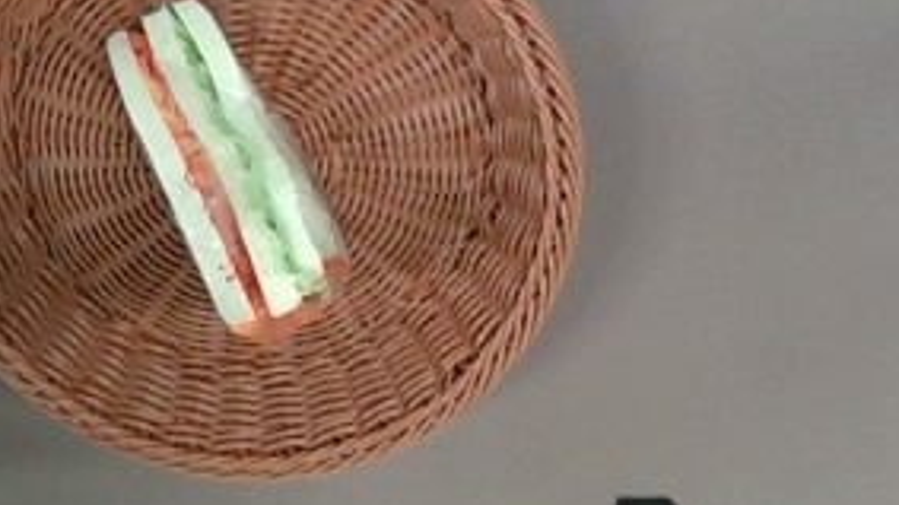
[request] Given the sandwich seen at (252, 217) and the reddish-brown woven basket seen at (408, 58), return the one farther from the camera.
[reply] reddish-brown woven basket
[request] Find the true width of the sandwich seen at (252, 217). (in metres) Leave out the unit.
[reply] 0.056
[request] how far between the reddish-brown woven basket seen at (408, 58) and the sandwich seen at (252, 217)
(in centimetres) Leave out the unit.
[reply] 11.7
